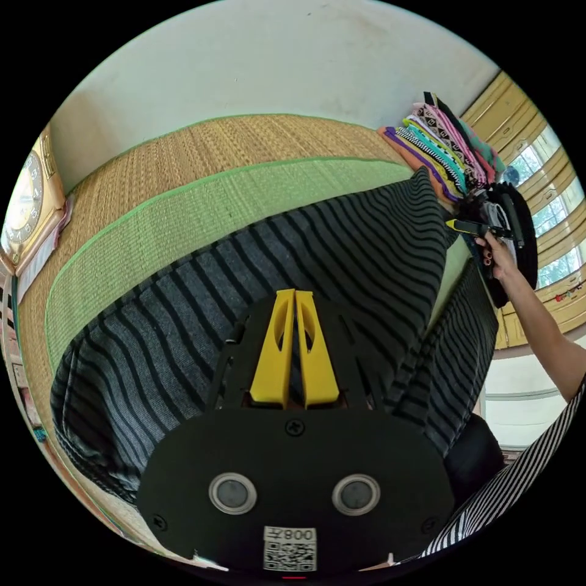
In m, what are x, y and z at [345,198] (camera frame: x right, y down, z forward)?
(0.080, -0.161, 0.244)

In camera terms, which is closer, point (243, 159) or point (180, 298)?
point (180, 298)

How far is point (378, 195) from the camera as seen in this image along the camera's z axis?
0.904 feet

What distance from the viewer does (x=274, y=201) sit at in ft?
0.74

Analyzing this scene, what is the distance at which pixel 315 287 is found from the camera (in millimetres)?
191

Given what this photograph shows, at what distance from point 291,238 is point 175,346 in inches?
6.81

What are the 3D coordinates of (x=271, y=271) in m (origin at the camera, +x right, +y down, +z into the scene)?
(-0.027, -0.029, 0.184)

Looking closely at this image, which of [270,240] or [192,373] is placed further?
[270,240]

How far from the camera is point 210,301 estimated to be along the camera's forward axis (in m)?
0.16

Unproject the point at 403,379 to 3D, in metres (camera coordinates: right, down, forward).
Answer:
(0.128, 0.096, 0.169)

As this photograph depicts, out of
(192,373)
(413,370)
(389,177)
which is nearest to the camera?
(192,373)

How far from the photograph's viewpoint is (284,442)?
43 millimetres

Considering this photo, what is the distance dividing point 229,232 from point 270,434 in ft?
0.69

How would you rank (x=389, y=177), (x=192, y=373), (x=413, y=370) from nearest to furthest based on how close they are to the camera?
(x=192, y=373) < (x=413, y=370) < (x=389, y=177)

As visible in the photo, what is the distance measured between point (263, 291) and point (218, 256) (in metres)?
0.06

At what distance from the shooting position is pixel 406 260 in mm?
237

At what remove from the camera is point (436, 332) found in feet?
0.71

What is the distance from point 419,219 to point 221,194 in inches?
14.88

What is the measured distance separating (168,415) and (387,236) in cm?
36.8

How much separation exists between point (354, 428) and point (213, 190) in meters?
0.29

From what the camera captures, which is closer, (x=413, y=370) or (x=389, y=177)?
(x=413, y=370)

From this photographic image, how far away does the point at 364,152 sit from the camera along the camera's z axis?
0.35 meters

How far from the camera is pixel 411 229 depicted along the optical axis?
274 millimetres
